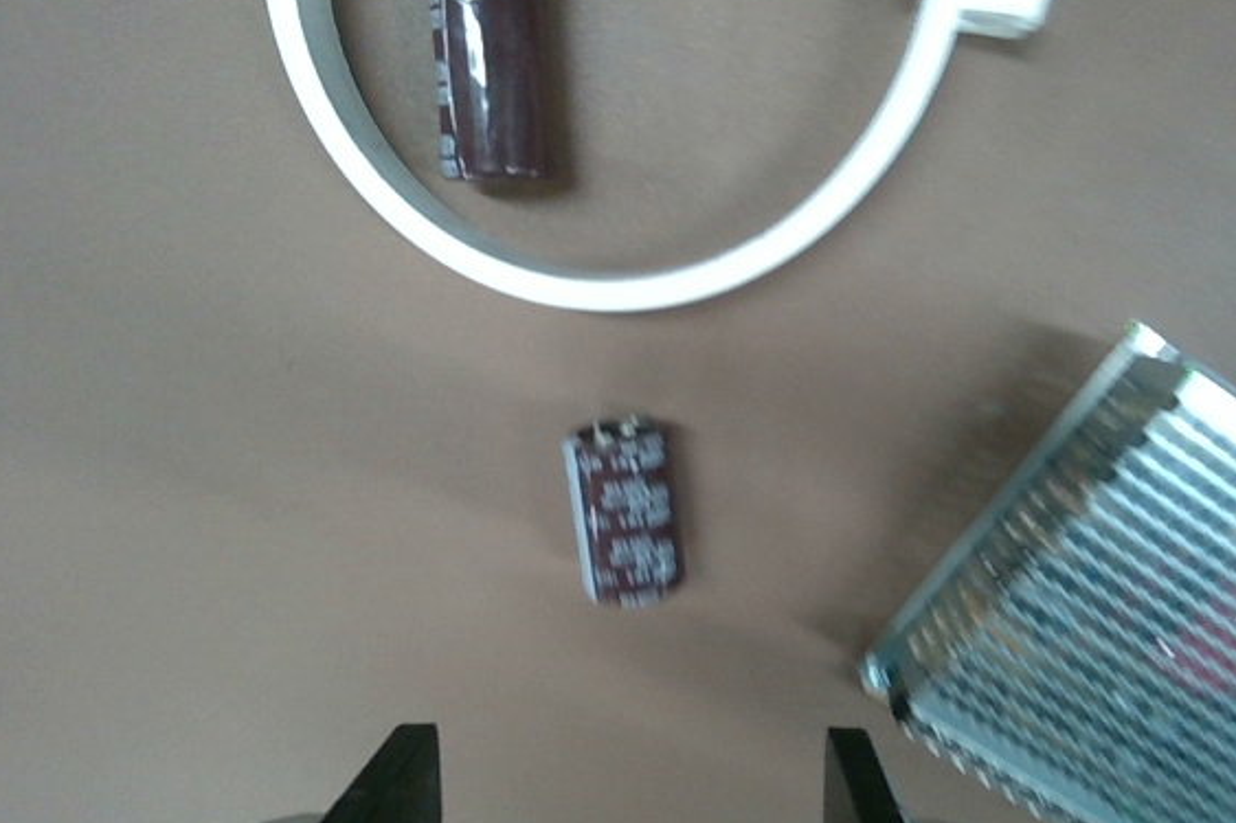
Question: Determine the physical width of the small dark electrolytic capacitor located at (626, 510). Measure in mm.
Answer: 28 millimetres

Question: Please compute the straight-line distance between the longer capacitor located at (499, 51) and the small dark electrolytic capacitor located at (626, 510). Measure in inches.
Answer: 4.6 inches

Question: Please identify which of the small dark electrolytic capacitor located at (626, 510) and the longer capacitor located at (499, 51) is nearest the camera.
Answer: the longer capacitor

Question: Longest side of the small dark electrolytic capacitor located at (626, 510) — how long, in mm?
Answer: 54 millimetres

